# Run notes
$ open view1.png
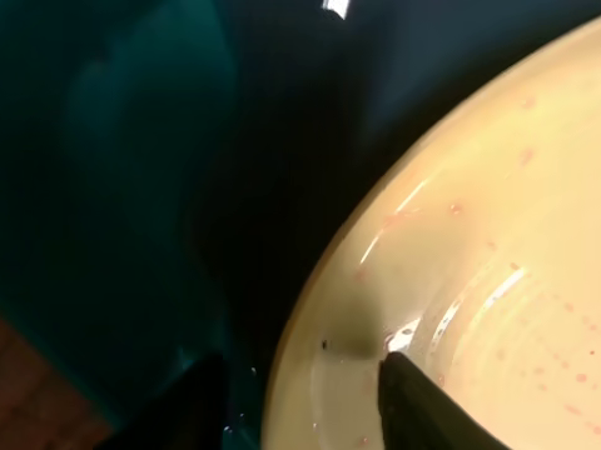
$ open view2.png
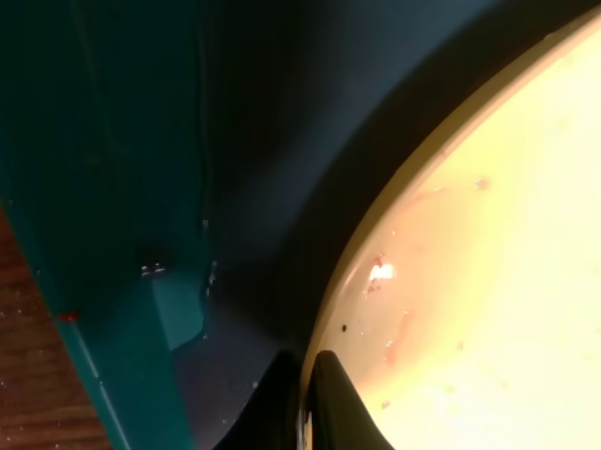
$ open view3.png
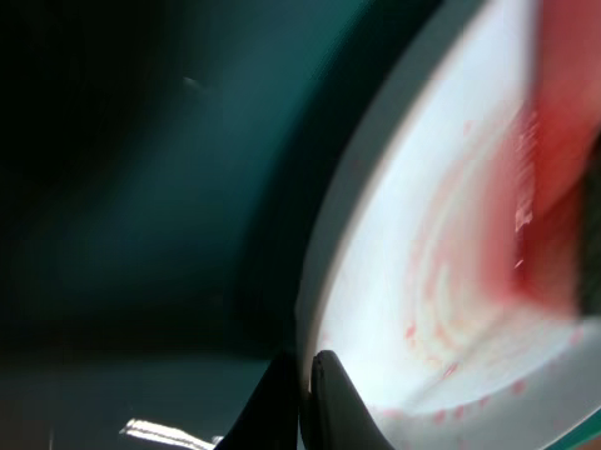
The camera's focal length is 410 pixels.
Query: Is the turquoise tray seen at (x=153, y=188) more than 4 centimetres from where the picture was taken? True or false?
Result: true
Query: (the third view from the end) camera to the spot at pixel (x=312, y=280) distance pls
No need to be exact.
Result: 9 centimetres
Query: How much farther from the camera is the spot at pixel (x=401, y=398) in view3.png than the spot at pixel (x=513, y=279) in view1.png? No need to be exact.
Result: 3 centimetres
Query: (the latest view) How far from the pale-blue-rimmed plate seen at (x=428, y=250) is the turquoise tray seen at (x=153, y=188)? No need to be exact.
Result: 7 centimetres
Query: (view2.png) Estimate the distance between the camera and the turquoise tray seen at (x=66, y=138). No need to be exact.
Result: 7 centimetres
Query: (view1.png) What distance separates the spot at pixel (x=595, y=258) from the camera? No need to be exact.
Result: 10 centimetres
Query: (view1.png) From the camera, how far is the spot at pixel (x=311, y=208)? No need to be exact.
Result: 9 centimetres
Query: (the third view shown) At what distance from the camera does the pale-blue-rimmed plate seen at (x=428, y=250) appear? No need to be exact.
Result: 11 centimetres
